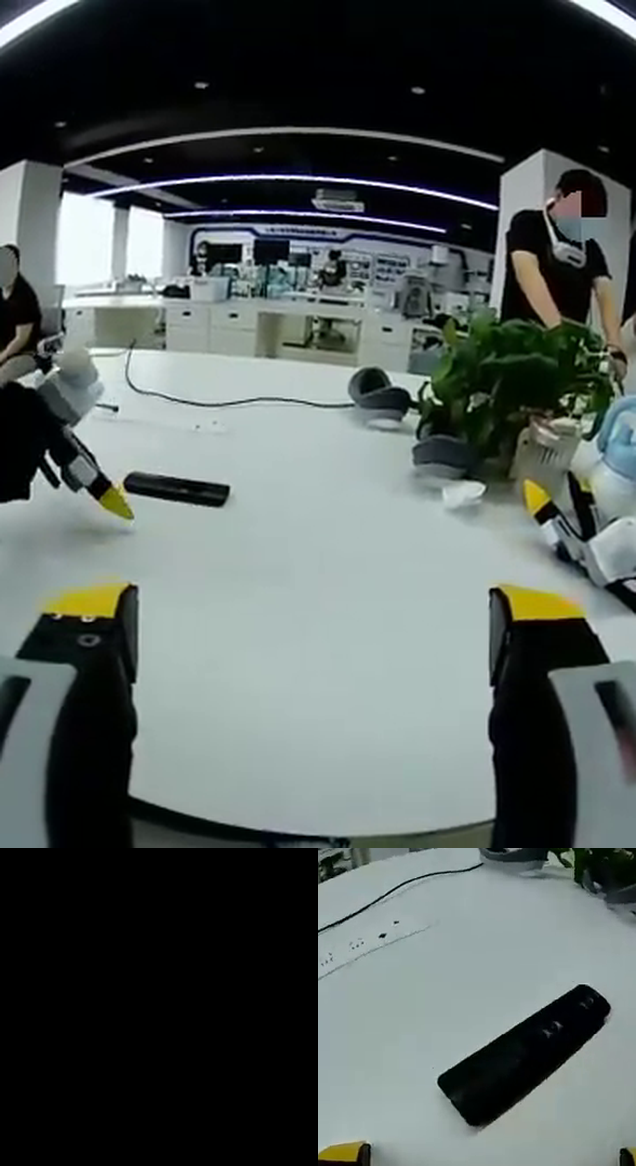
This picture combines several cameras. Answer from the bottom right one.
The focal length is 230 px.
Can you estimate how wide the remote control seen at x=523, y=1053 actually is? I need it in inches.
1.7
